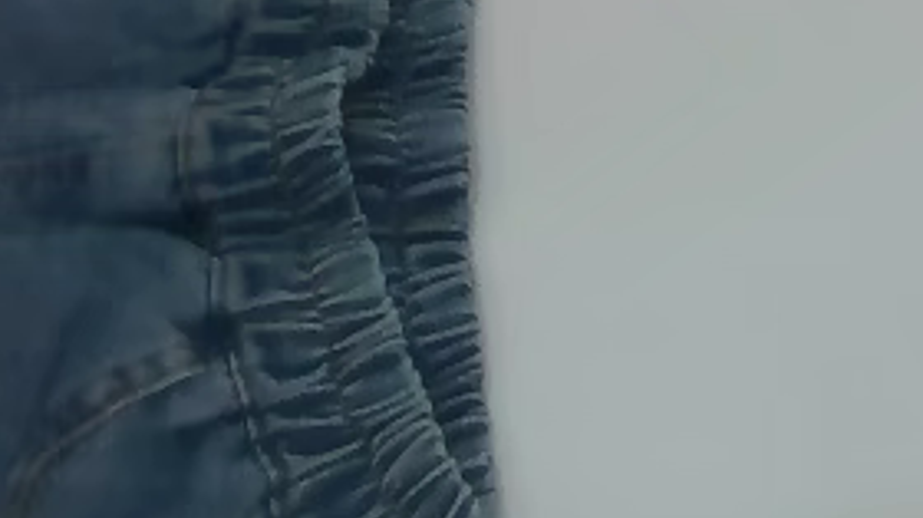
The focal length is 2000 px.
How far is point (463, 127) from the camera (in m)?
0.528
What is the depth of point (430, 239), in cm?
50.8
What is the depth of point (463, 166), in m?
0.520
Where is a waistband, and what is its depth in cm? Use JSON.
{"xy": [364, 255], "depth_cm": 50.1}
